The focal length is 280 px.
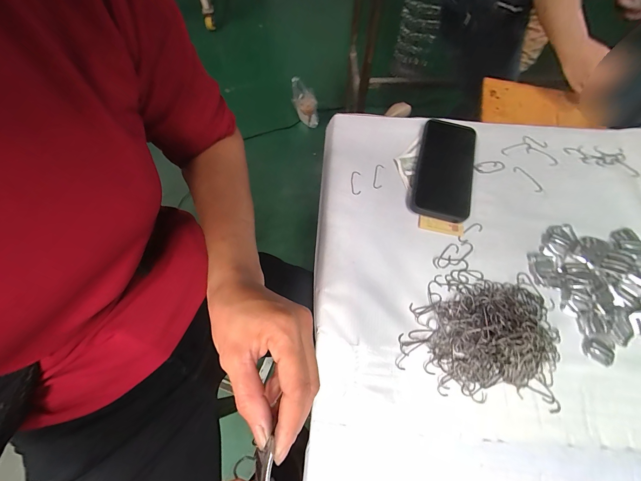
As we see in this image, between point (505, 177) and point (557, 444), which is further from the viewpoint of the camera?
point (505, 177)

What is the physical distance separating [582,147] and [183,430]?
2.359 feet

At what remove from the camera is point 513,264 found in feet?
1.212

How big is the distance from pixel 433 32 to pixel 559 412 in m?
1.698

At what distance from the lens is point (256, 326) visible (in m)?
0.183

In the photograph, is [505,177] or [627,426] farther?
[505,177]

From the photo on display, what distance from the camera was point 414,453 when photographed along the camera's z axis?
0.288 metres

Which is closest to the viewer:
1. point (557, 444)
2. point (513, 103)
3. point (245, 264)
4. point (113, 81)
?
point (113, 81)

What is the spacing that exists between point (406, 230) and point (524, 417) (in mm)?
246

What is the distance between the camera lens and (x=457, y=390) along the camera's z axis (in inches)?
12.13

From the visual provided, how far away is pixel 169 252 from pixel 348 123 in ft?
1.109

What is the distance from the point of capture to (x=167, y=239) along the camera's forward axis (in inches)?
12.64

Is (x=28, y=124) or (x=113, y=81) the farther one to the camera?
(x=113, y=81)

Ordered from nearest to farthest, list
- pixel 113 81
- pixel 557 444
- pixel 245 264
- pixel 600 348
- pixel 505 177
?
pixel 113 81 < pixel 245 264 < pixel 557 444 < pixel 600 348 < pixel 505 177

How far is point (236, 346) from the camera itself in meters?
0.186

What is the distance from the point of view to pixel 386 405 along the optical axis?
304mm

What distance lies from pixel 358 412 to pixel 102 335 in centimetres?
27.3

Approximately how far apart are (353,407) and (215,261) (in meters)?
0.221

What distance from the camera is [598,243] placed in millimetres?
384

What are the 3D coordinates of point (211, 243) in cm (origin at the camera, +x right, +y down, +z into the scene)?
(-9.5, 0.3, 24.0)

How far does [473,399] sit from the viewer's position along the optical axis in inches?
11.99

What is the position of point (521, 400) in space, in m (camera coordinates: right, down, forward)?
(0.224, 0.178, 0.308)

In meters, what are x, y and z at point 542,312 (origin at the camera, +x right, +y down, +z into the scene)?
(0.265, 0.086, 0.328)
